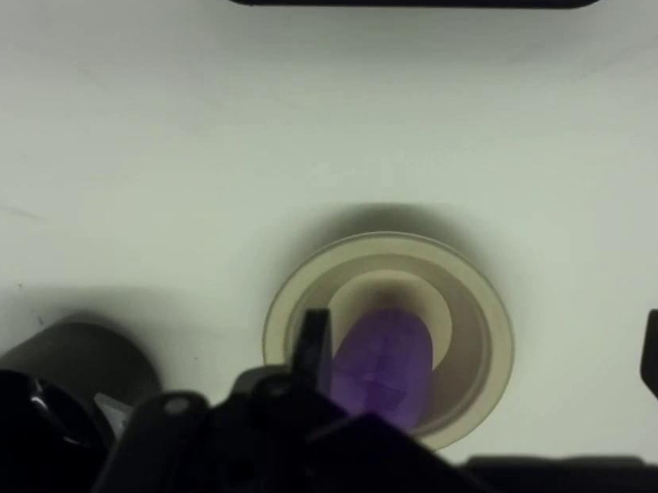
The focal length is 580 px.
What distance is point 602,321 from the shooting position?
1.248ft

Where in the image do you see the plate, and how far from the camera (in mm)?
(497, 342), 360 mm

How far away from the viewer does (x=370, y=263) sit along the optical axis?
37.6 cm

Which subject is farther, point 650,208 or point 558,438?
point 558,438

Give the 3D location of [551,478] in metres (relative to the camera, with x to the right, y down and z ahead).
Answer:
(0.036, 0.037, 0.090)

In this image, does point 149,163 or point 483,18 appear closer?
point 483,18

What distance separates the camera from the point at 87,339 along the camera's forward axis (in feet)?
1.280

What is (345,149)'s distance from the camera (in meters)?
0.365

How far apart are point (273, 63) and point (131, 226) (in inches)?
5.66

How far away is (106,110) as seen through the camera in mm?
374

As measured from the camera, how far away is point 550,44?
0.334 meters

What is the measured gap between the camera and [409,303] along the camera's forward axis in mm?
385

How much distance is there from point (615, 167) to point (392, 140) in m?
0.140

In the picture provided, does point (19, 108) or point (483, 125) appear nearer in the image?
point (483, 125)

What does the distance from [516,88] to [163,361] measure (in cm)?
30.2

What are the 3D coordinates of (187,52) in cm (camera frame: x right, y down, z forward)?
(-8.4, -11.7, 35.8)

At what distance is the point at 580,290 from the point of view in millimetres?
376

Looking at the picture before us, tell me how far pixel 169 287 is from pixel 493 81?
251 millimetres
